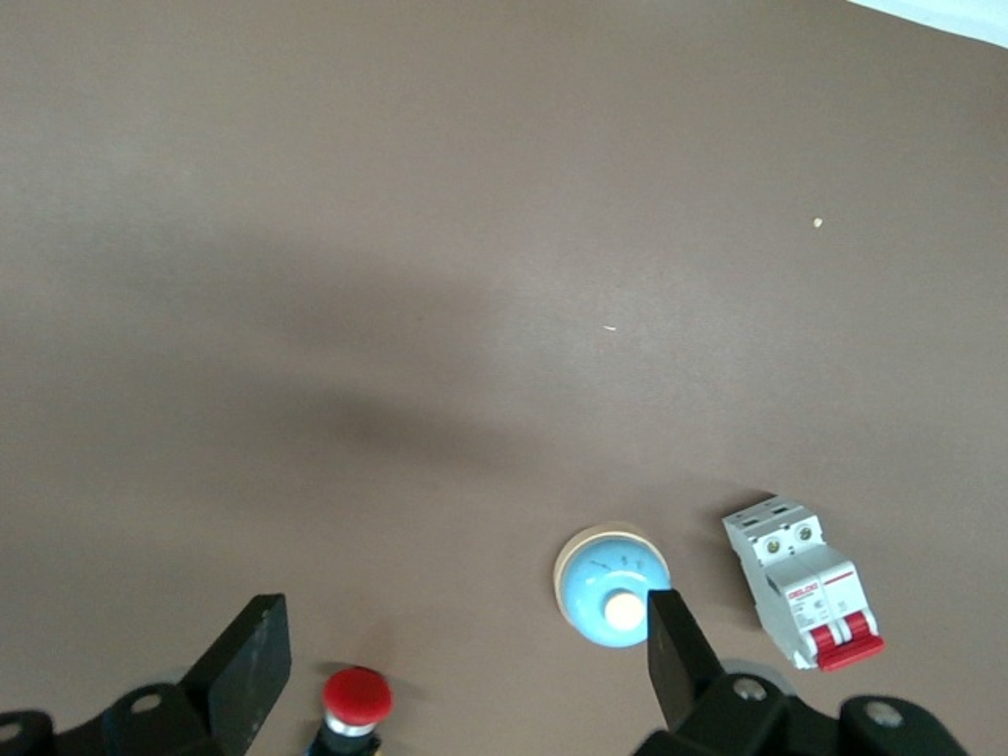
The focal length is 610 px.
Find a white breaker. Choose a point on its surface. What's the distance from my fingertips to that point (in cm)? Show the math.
Where the fingertips would meet: pixel (467, 602), depth ≈ 16.4 cm
White breaker: pixel (813, 610), depth ≈ 28.7 cm
Ahead = object depth − fingertip depth = 28.7 − 16.4 = 12.3 cm
Right of the fingertips ≈ 15.6 cm
Down from the fingertips ≈ 4.9 cm
Total distance = √(ahead² + right² + down²) = √(12.3² + 15.6² + 4.9²) = 20.5 cm
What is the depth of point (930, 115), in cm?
32.9
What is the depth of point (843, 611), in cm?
28.6
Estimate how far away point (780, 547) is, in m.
0.306
